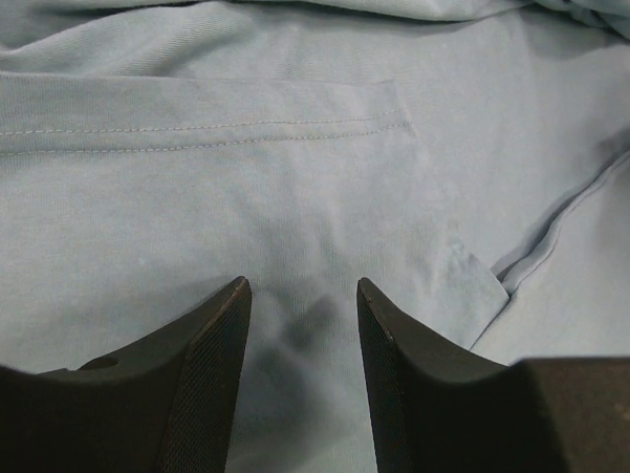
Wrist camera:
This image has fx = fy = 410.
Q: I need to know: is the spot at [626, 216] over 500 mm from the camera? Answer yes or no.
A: No
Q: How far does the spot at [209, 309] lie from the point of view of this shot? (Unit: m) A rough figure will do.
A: 0.11 m
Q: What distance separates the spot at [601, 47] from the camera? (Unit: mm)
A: 287 mm
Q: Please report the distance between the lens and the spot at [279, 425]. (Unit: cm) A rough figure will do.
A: 15 cm
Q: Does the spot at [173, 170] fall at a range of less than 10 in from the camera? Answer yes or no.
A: Yes
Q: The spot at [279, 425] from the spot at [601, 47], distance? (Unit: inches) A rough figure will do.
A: 13 in
